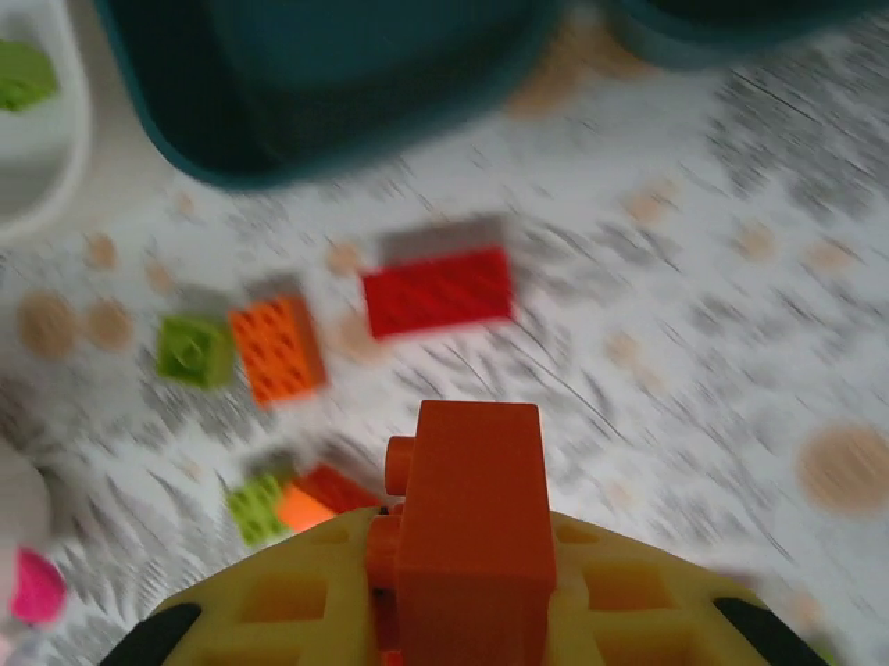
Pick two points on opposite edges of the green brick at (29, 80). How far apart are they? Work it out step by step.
Real size ~ 3.1 cm
Edge pixels: (29, 43), (29, 108)
Size in pixels = 108 - 43 = 65 px
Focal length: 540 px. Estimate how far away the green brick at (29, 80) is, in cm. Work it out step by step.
Depth = focal length * real size / size in pixels = 540 * 3.1 / 65 = 25.8 cm
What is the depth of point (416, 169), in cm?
24.8
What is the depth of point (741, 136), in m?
0.219
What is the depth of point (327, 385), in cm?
27.0
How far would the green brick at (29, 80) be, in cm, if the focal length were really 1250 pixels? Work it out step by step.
Depth = focal length * real size / size in pixels = 1250 * 3.1 / 65 = 59.6 cm
